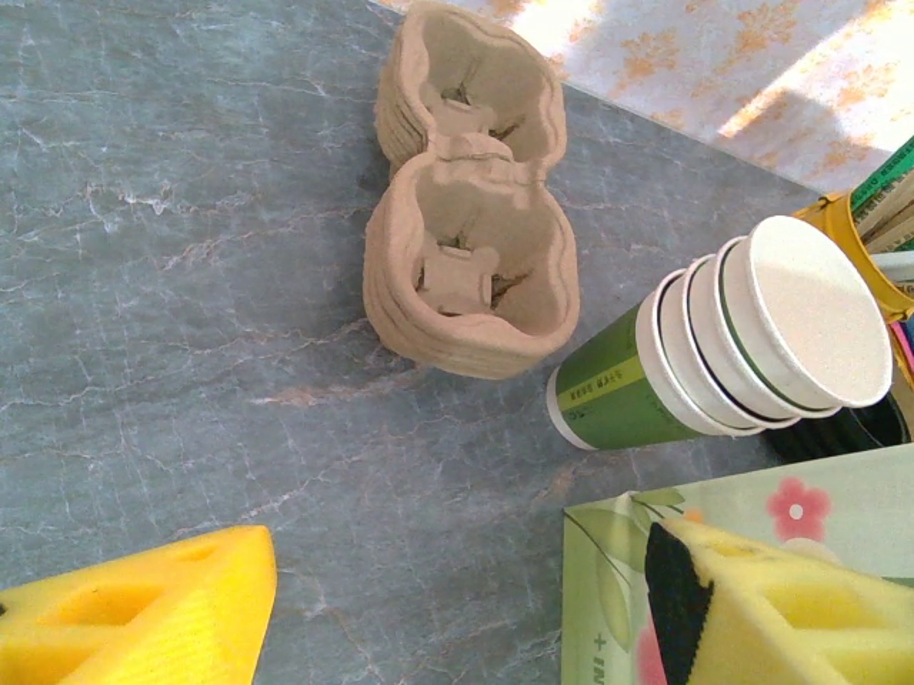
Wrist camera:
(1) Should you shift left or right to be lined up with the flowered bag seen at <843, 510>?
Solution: right
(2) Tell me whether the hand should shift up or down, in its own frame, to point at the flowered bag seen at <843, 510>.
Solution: For pointing at the flowered bag seen at <843, 510>, the required vertical shift in the gripper's frame is down.
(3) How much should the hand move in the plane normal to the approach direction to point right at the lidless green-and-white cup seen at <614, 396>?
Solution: Move the gripper 83 millimetres to the right and 81 millimetres down.
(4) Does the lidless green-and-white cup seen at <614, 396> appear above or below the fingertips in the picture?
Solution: In the picture, the lidless green-and-white cup seen at <614, 396> is above the fingertips.
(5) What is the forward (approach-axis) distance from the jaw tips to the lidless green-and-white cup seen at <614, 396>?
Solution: About 186 millimetres, forward only.
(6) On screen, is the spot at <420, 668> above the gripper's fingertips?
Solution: No.
